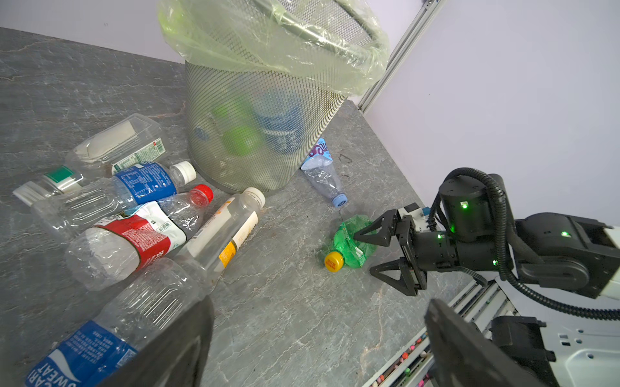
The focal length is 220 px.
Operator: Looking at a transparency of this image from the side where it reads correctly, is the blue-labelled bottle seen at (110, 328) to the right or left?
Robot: left
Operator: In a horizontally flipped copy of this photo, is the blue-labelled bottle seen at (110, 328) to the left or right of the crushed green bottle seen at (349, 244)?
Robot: right
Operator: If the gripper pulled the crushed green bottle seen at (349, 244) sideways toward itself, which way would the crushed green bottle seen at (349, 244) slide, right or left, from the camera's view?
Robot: left
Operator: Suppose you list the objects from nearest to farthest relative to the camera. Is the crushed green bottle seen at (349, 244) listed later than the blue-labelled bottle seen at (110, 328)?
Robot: yes
